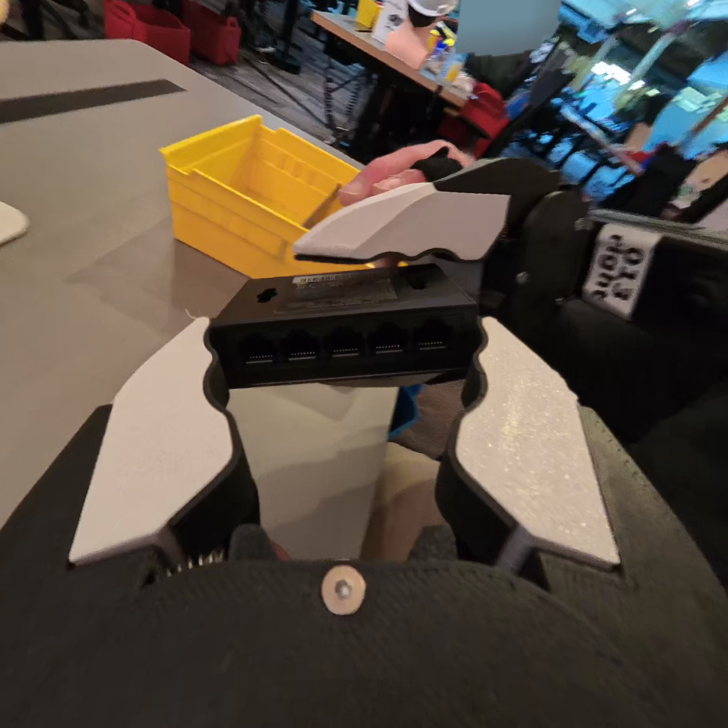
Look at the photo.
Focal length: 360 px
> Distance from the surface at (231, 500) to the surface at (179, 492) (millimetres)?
I'd say 10 millimetres.
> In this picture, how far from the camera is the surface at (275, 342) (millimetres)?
I'd say 110 millimetres.
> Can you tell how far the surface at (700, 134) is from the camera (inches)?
174.0 inches.
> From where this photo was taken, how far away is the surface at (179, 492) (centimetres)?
Looks like 6.5 centimetres.
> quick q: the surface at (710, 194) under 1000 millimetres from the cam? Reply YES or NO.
YES
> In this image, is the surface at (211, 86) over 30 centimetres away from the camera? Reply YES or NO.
YES
